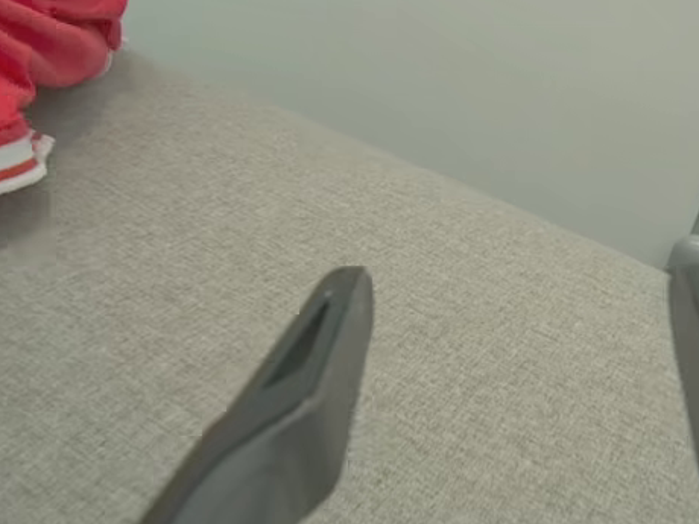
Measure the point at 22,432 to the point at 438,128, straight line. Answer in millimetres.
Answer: It's about 523 millimetres.
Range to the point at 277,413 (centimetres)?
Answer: It's about 8.2 centimetres away.
